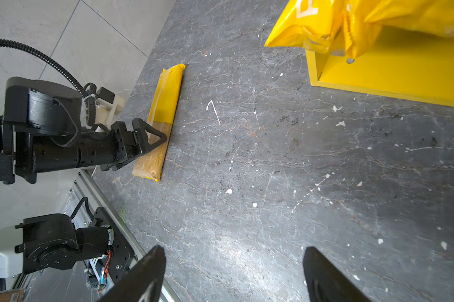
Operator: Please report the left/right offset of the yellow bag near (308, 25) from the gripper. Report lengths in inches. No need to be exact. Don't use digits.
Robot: two inches right
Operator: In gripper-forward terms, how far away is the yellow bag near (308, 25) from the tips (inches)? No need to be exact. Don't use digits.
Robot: three inches
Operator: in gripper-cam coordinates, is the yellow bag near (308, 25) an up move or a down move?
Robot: up
